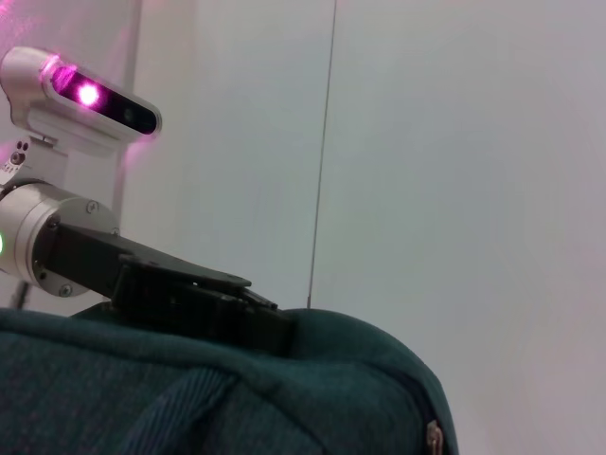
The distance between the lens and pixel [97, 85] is 34.5cm.
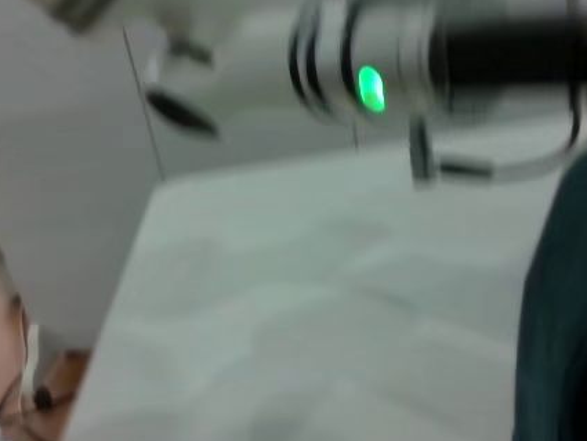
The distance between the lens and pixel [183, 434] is 42.1cm.
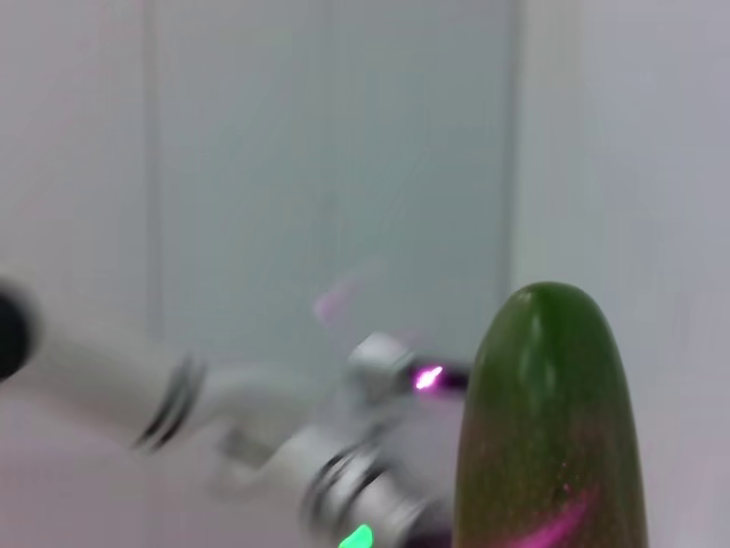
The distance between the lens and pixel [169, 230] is 94.4cm.
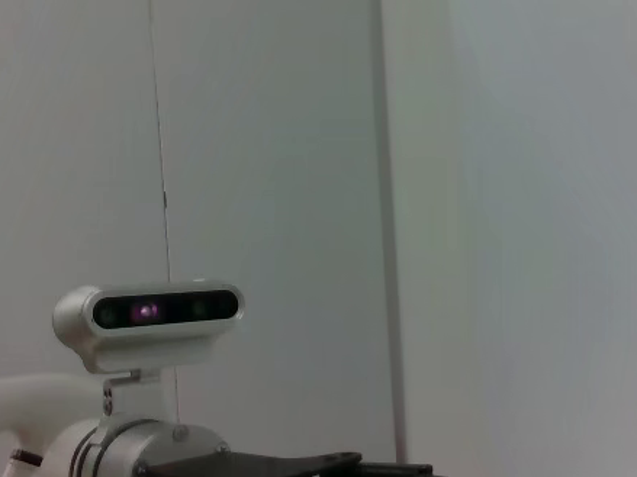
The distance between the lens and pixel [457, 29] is 101.1cm.
